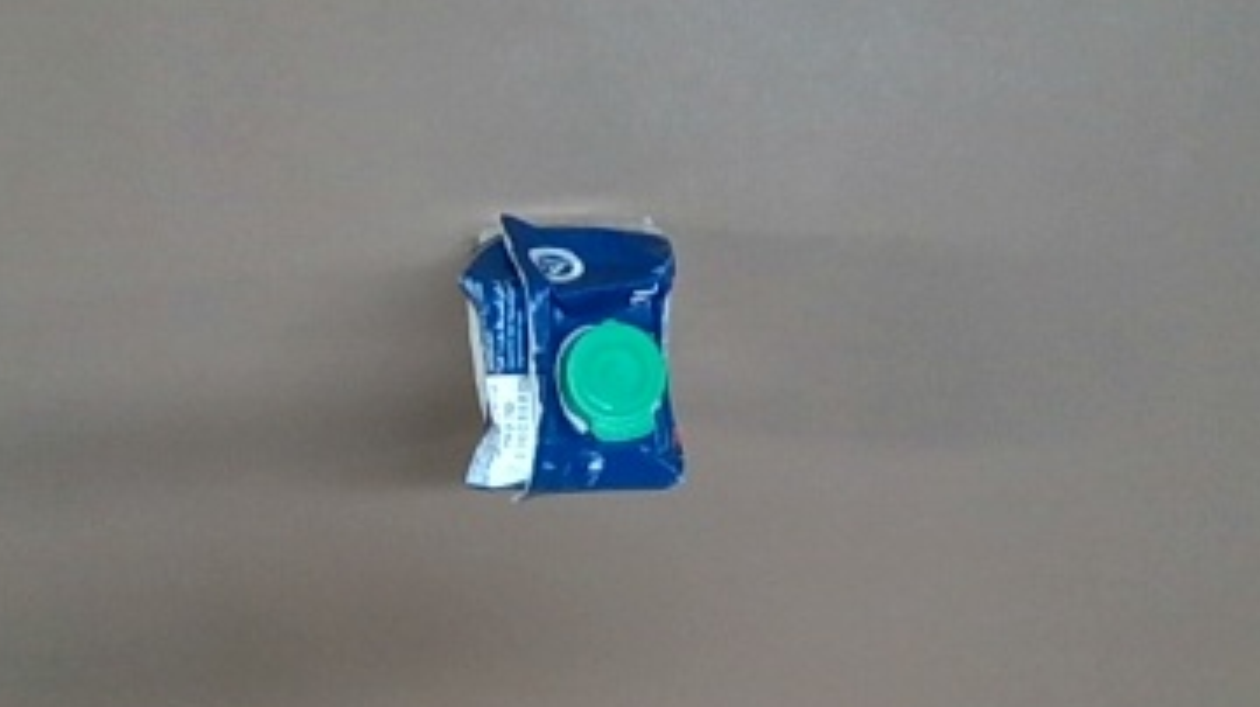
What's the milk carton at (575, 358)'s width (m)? 0.057
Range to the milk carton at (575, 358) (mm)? 397
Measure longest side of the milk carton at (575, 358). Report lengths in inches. 3.3
